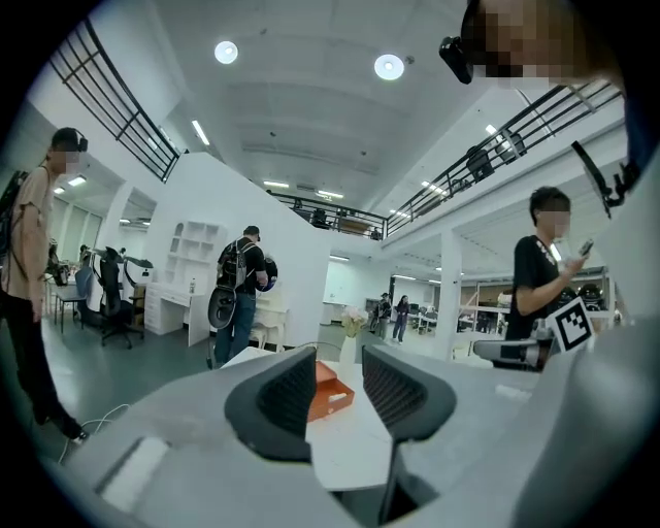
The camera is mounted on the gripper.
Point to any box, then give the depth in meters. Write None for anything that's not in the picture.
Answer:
x=332, y=392, 0.54 m
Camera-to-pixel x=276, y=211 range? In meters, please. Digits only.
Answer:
2.52
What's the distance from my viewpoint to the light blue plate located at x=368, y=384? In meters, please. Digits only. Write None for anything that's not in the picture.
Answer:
None
